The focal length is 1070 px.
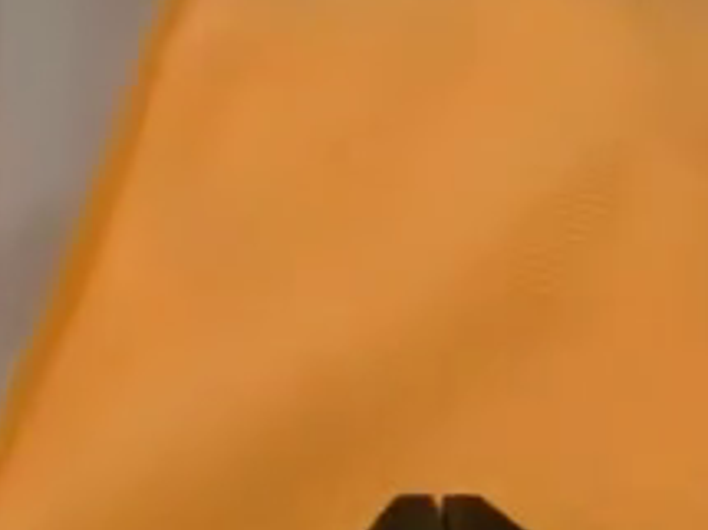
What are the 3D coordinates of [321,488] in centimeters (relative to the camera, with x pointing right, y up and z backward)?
(-0.5, -3.5, -16.3)

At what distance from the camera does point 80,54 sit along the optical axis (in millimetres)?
225

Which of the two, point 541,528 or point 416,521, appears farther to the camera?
point 541,528

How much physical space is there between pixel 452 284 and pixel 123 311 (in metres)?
0.06

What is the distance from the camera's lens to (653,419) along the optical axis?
165 millimetres

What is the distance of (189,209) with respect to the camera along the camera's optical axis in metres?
0.20

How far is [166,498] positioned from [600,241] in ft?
0.28

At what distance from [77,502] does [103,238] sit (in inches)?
2.03

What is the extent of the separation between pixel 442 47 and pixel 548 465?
0.09 metres

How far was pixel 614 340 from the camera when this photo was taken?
174mm

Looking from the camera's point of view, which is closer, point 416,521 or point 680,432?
point 416,521

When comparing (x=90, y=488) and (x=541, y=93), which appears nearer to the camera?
(x=90, y=488)

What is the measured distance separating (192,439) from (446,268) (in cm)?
5.3

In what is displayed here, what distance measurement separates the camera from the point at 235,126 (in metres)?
0.21

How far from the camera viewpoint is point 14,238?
198mm

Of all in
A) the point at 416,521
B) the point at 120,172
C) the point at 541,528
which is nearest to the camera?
the point at 416,521

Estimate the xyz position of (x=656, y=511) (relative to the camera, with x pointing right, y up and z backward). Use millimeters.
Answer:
(45, -37, -156)

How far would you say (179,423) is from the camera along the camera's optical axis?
0.17 meters

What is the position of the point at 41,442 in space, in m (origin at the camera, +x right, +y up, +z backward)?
(-0.051, -0.029, -0.172)

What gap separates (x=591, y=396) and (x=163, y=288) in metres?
0.08

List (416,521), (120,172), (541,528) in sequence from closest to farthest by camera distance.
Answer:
(416,521), (541,528), (120,172)

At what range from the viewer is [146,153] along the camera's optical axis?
207mm

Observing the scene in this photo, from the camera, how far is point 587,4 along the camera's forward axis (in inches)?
8.68
